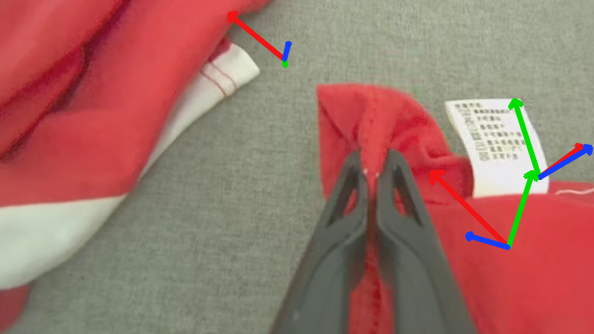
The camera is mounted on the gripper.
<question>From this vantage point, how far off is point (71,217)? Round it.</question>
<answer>Approximately 12cm.</answer>
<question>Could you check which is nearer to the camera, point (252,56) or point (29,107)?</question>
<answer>Point (29,107).</answer>
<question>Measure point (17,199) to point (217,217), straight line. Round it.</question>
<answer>Approximately 5cm.</answer>
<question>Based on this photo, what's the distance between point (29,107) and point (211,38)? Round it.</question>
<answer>Approximately 6cm.</answer>
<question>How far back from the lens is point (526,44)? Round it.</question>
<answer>Approximately 17cm.</answer>
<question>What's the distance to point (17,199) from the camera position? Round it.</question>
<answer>Approximately 12cm.</answer>
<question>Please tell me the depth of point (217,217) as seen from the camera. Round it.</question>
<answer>Approximately 15cm.</answer>
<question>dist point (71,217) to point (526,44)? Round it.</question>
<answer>Approximately 18cm.</answer>
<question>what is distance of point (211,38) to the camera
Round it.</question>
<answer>Approximately 15cm.</answer>
